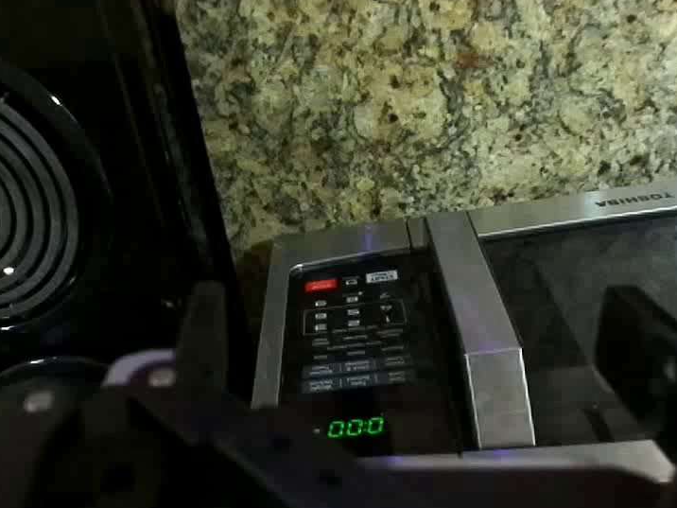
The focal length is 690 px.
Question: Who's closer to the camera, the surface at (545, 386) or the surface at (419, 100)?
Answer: The surface at (545, 386).

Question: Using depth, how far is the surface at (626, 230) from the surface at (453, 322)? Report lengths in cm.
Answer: 17.5cm.

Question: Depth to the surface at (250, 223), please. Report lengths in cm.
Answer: 53.9cm.

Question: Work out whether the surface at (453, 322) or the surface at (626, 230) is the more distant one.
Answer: The surface at (626, 230).

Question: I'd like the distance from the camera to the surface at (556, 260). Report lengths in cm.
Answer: 43.5cm.

